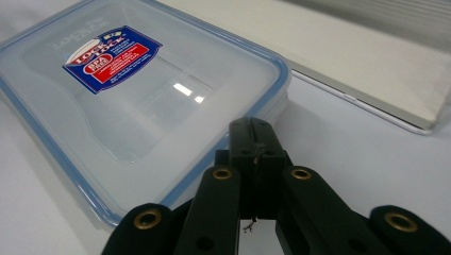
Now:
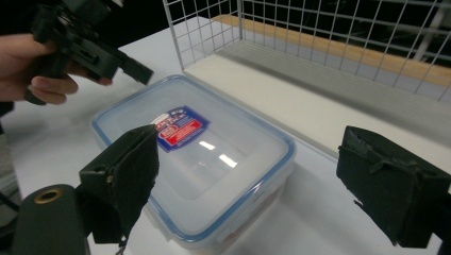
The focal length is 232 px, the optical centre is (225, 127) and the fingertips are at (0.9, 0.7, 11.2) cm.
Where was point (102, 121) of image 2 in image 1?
[2, 61]
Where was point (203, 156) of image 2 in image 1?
[150, 94]
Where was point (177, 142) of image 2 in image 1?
[110, 78]
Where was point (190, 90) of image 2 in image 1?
[134, 5]
